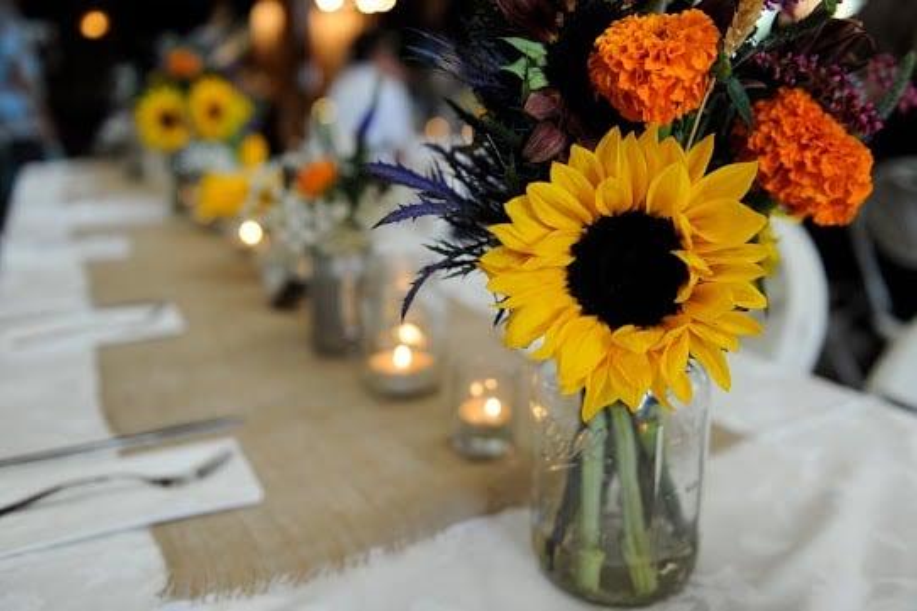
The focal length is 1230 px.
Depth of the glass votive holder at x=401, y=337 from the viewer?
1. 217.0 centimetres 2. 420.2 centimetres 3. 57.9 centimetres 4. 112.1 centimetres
4

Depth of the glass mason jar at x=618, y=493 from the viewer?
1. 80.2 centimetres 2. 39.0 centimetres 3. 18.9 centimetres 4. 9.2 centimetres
1

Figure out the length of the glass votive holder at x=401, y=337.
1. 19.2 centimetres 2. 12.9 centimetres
2

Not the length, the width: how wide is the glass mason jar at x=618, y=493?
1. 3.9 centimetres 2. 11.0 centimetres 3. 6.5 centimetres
2

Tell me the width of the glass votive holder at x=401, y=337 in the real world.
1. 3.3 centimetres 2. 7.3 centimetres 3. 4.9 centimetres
2

